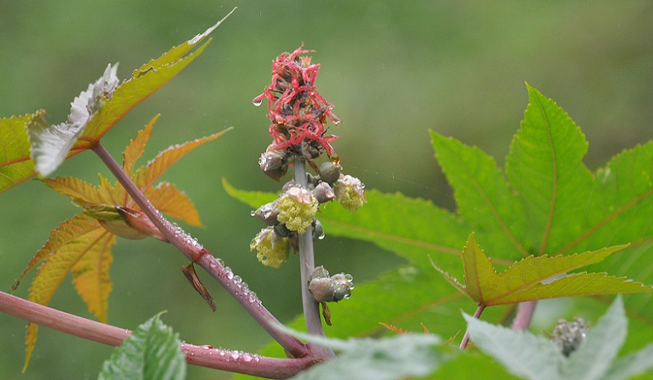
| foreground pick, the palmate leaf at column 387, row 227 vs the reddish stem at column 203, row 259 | reddish stem |
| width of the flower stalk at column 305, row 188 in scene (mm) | 34 |
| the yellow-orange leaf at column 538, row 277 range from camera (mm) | 351 |
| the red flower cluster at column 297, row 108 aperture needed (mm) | 28 |
